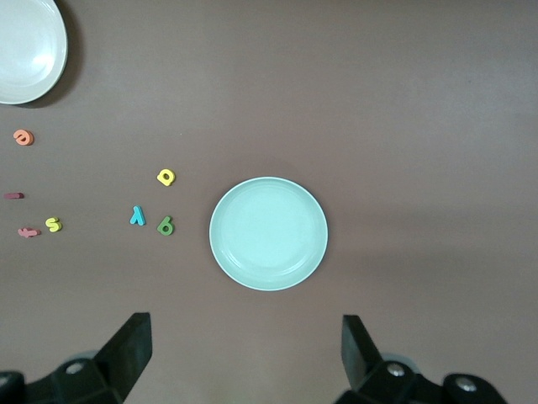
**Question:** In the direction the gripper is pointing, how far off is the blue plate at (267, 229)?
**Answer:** 40 cm

